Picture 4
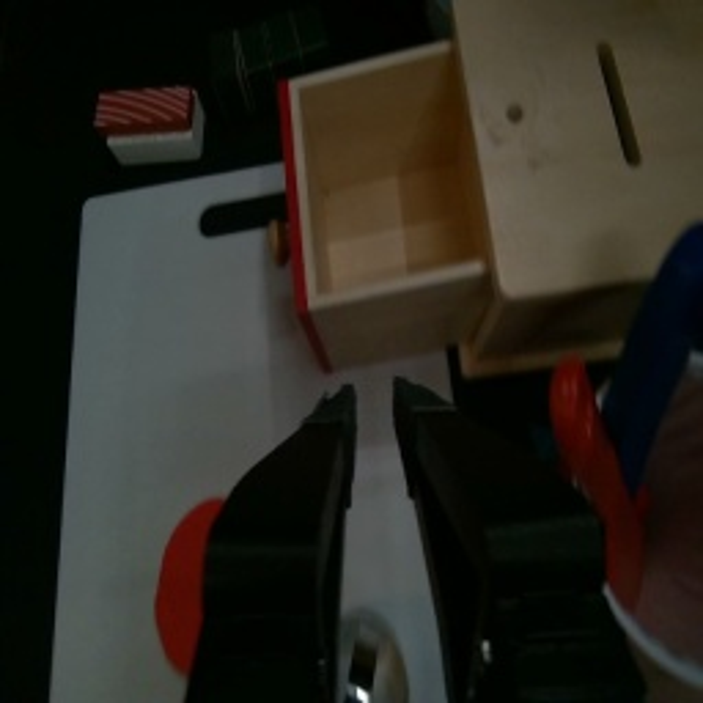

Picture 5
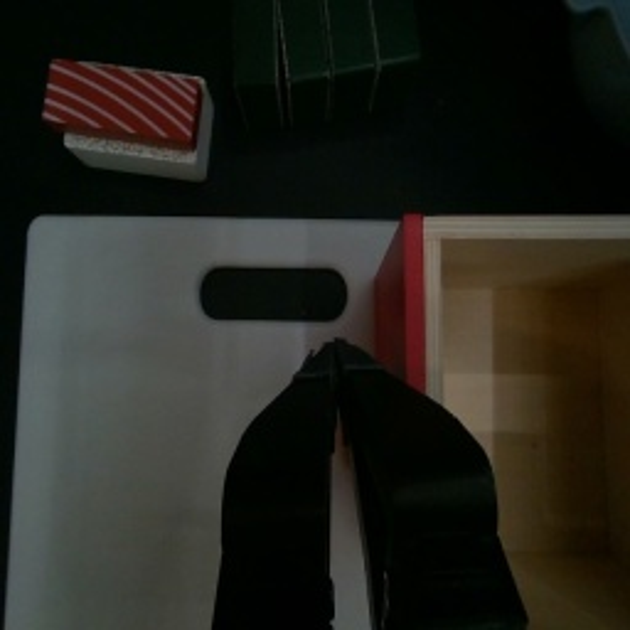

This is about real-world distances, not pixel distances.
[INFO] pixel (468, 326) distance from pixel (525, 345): 31 mm
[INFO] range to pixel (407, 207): 216 mm
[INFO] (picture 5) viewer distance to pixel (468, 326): 206 mm
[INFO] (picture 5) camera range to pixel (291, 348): 208 mm
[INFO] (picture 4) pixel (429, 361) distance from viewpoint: 291 mm
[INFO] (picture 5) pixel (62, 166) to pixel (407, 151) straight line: 197 mm
